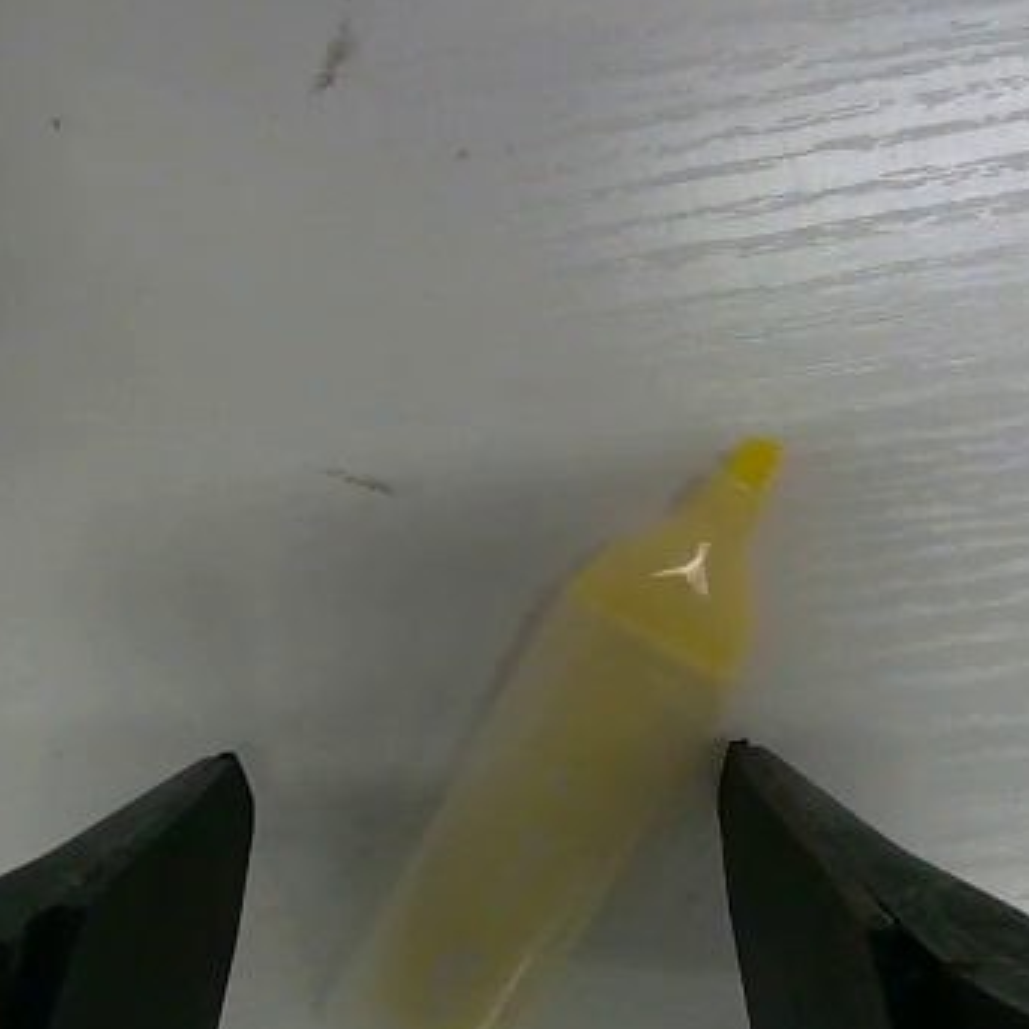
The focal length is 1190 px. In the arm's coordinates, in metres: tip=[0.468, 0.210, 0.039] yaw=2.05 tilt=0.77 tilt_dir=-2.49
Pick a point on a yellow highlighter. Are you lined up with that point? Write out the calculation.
Yellow highlighter: at (601, 721)
Spot straight below the gripper: (485, 777)
Gap right in the picture ≈ 0.015 m
Gap up in the picture ≈ 0.007 m
Picture right, in the arm's axes = (cos(yaw), sin(yaw)) = (cos(2.05), sin(2.05)) = (-0.461, 0.887)
Picture up, in the arm's axes = (-sin(yaw), cos(yaw)) = (-0.887, -0.461)
Move = gap right × picture right + gap up × picture up = 0.015 × (-0.461, 0.887) + 0.007 × (-0.887, -0.461) = (-0.013, 0.010) m
Goal = tip + move = (0.468, 0.210) + (-0.013, 0.010) = (0.455, 0.220) m
Distance to move = √((-0.013)² + 0.010²) = 0.016 m
Lined up (within 0.02 m)? 0.016 < 0.02, so yes
